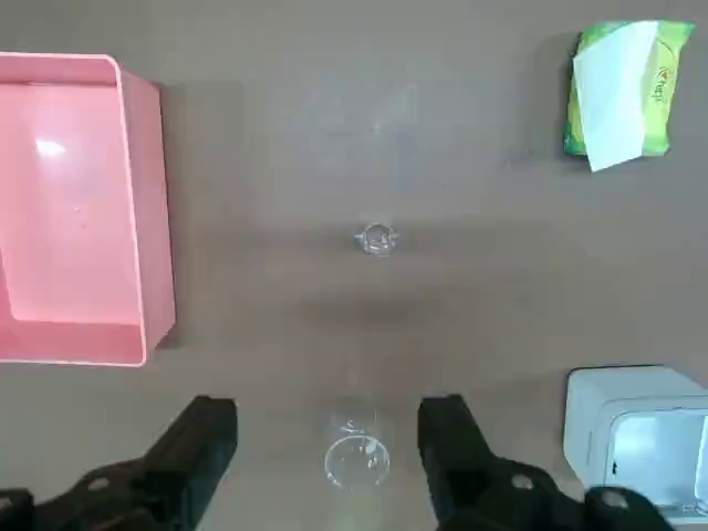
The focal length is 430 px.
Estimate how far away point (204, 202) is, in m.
0.53
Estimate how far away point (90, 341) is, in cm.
52.2
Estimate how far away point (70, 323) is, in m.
0.56
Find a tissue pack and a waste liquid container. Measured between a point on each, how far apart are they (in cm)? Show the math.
Tissue pack: pixel (623, 95), depth ≈ 43.4 cm
Waste liquid container: pixel (145, 210), depth ≈ 46.5 cm
Offset in the image plane ≈ 51.6 cm
Depth offset = 46.5 - 43.4 = 3.1 cm
Distance = √(offset in the image plane² + depth offset²) = √(51.6² + 3.1²) = 51.7 cm
